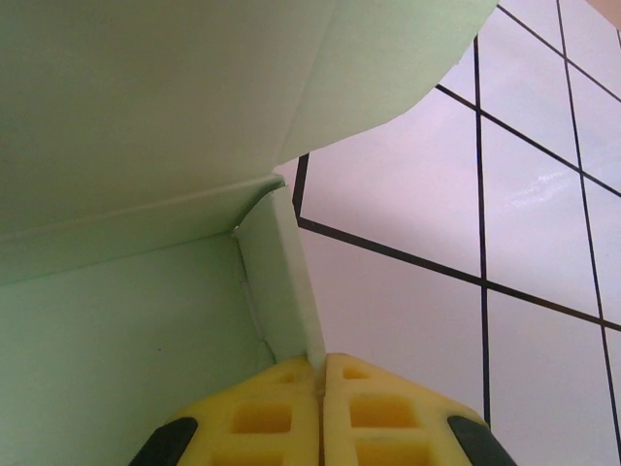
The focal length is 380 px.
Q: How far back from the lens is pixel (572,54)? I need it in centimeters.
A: approx. 29.8 centimeters
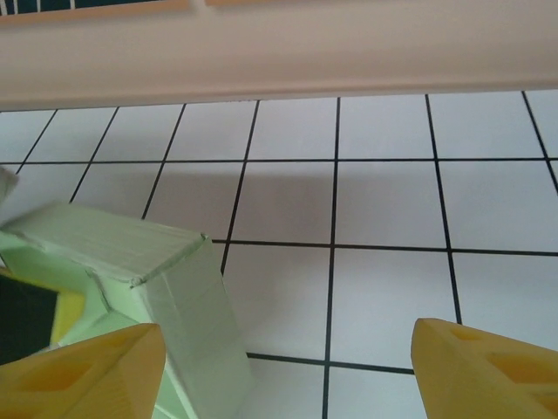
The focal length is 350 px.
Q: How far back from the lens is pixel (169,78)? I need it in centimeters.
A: approx. 46.5 centimeters
